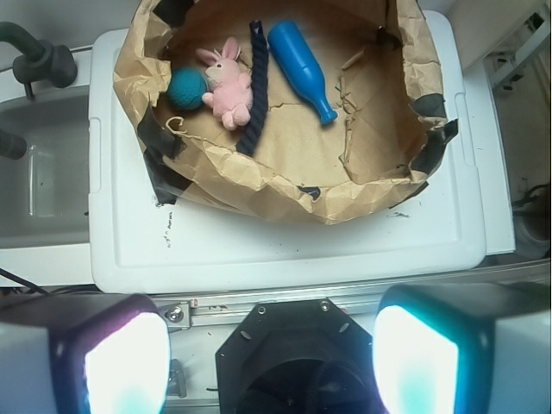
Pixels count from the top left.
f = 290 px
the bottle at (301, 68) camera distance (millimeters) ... 277
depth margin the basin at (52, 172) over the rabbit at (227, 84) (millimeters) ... 53
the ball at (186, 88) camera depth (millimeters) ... 267
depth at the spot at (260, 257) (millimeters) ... 295
